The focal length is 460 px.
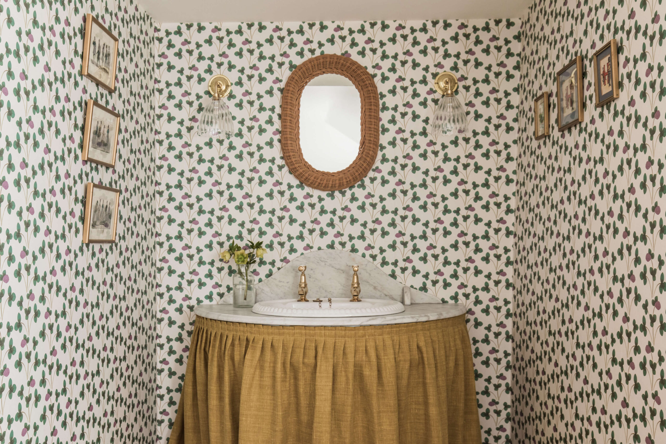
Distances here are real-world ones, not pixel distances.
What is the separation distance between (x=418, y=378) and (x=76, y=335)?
1537mm

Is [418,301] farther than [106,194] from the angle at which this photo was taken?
Yes

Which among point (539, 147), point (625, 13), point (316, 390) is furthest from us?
point (539, 147)

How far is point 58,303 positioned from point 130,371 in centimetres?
81

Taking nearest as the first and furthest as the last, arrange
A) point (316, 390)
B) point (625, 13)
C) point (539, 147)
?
point (625, 13) → point (316, 390) → point (539, 147)

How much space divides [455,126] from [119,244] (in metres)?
1.89

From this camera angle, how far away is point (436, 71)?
2.84 metres

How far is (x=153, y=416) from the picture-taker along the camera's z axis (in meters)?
2.79

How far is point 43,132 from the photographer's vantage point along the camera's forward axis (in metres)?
1.72

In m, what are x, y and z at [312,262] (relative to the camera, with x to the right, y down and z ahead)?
(-0.12, 0.24, 2.81)

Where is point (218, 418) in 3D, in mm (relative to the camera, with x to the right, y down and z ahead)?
(-559, 960, 2250)

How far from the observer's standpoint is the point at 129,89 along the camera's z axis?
2.49 m

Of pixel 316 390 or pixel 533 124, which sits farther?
pixel 533 124

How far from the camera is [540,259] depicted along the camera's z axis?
242 cm

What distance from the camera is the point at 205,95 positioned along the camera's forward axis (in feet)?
9.41

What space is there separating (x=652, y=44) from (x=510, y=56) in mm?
1387

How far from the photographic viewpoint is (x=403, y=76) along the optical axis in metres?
2.84

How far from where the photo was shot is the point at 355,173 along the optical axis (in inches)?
110

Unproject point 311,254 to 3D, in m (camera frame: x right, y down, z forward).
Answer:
(-0.13, 0.20, 2.81)

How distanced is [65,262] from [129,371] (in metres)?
0.86

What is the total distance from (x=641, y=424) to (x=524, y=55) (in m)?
2.07

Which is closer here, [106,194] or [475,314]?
[106,194]

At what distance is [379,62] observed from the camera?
285 centimetres
